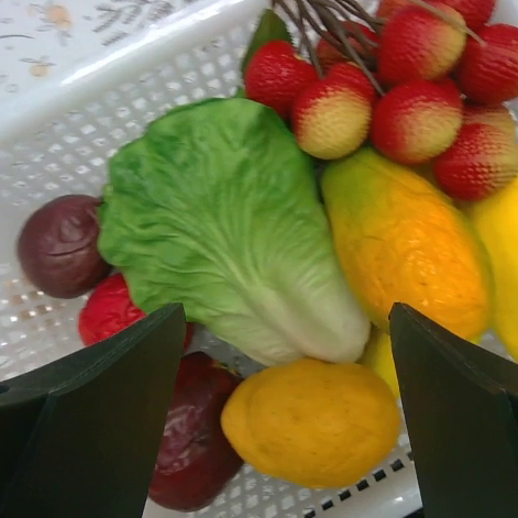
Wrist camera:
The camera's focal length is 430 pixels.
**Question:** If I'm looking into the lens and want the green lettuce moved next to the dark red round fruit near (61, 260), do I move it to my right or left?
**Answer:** right

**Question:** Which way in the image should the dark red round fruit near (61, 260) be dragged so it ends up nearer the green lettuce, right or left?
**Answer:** right

